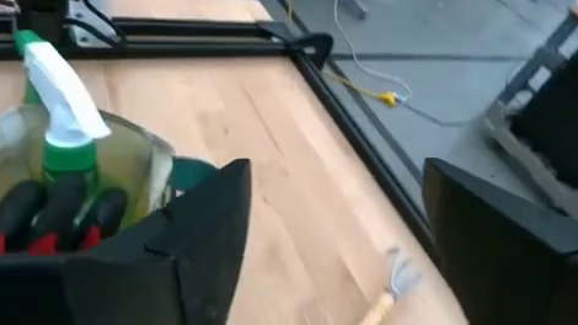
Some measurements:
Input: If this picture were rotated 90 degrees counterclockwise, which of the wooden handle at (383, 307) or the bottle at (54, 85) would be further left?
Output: the bottle
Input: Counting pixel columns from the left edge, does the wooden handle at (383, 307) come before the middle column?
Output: no
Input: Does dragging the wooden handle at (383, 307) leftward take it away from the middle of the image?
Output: no
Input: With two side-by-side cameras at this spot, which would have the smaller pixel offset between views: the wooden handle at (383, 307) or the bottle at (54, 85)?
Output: the wooden handle
